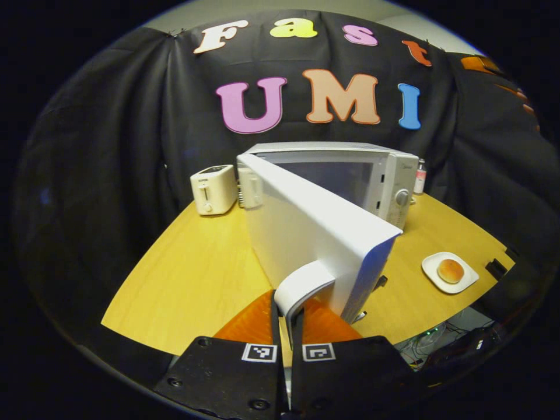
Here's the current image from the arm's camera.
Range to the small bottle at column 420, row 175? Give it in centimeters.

63.6cm

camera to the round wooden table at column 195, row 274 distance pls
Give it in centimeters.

34.8cm

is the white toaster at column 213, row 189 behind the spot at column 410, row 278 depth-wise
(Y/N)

Y

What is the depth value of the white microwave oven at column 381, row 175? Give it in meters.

0.382m

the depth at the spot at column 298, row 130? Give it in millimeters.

708mm

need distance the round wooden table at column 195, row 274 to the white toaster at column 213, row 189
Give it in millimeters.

319mm

